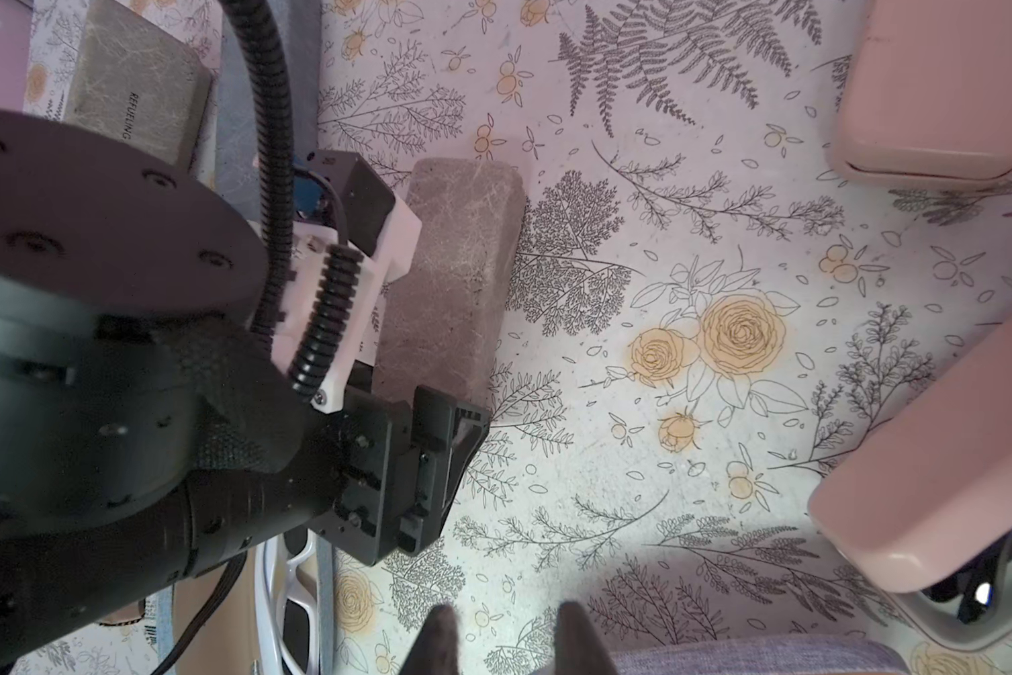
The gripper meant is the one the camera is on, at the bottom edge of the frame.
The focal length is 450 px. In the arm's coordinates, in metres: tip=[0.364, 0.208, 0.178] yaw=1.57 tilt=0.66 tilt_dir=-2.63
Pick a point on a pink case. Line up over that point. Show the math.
Pink case: pixel (964, 55)
Where the gripper would land: (614, 509)
Gap right in the image ~ 0.151 m
Gap up in the image ~ 0.189 m
Image right, in the arm's axes = (cos(yaw), sin(yaw)) = (cos(1.57), sin(1.57)) = (0.001, 1.000)
Image up, in the arm's axes = (-sin(yaw), cos(yaw)) = (-1.000, 0.001)
Move = gap right * image right + gap up * image up = 0.151 * (0.001, 1.000) + 0.189 * (-1.000, 0.001) = (-0.189, 0.151) m
Target = tip + move = (0.364, 0.208) + (-0.189, 0.151) = (0.175, 0.359) m
Distance to move = sqrt((-0.189)**2 + 0.151**2) = 0.242 m
Already lined up (within 0.02 m)? 0.242 >= 0.02, so no
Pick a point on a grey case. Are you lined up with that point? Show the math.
Grey case: pixel (141, 83)
Where the gripper would land: (614, 509)
Gap right in the image ~ -0.334 m
Gap up in the image ~ 0.278 m
Image right, in the arm's axes = (cos(yaw), sin(yaw)) = (cos(1.57), sin(1.57)) = (0.001, 1.000)
Image up, in the arm's axes = (-sin(yaw), cos(yaw)) = (-1.000, 0.001)
Move = gap right * image right + gap up * image up = -0.334 * (0.001, 1.000) + 0.278 * (-1.000, 0.001) = (-0.278, -0.334) m
Target = tip + move = (0.364, 0.208) + (-0.278, -0.334) = (0.086, -0.126) m
Distance to move = sqrt((-0.278)**2 + (-0.334)**2) = 0.435 m
Lined up (within 0.02 m)? 0.435 >= 0.02, so no
